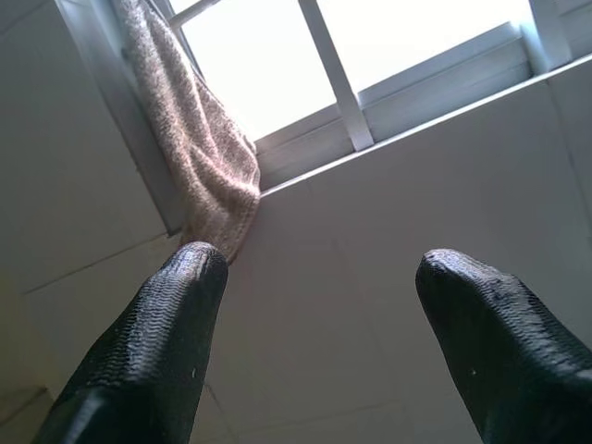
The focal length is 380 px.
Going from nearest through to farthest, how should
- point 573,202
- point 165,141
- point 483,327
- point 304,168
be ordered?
point 483,327 < point 573,202 < point 165,141 < point 304,168

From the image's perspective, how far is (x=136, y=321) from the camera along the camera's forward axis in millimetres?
64

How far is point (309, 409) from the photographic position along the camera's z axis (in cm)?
38.4

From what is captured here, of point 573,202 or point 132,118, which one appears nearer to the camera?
point 573,202

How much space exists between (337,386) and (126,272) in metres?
0.24

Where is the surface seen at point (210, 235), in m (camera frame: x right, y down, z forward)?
(-0.072, 0.011, 0.314)

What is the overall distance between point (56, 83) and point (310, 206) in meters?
0.28

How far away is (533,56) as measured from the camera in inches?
12.91

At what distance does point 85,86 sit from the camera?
356mm

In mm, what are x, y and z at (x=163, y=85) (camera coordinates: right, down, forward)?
(-124, -127, 349)

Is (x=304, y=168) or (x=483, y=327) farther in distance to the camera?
(x=304, y=168)

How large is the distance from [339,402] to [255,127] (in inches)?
12.15

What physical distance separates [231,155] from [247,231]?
3.56 inches

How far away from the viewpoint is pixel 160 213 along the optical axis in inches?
14.48

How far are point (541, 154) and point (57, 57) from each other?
1.428 ft

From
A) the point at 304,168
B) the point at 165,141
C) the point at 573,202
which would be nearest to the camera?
the point at 573,202

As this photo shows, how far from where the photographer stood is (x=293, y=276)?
353 millimetres

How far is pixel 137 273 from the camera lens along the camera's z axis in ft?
1.27

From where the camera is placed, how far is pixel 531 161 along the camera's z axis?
28.6cm

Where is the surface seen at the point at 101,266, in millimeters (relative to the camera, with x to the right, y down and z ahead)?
(-207, 47, 398)

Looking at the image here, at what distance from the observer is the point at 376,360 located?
0.35 meters

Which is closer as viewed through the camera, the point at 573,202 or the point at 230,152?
the point at 573,202

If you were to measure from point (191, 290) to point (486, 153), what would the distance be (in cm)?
28.3
